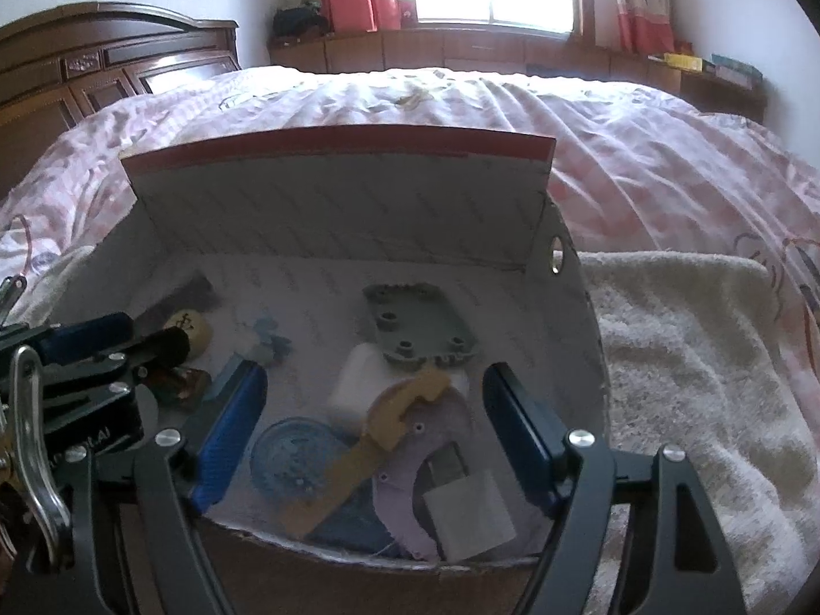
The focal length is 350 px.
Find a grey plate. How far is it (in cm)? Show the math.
Location: (416, 324)
Edges: (375, 328), (466, 322)
Apparent span = sqrt((466 - 375)**2 + (328 - 322)**2) = 91 px
True span ~ 4.2 cm
Depth = focal length * true span / apparent span = 350 * 4.2 / 91 = 16.2 cm
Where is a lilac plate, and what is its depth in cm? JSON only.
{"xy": [395, 499], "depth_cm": 10.4}
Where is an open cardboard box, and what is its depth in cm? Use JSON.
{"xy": [330, 203], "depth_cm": 19.6}
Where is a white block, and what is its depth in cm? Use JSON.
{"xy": [468, 518], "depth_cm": 9.1}
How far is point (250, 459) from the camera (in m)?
0.129
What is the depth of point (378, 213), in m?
0.194
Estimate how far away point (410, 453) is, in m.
0.113
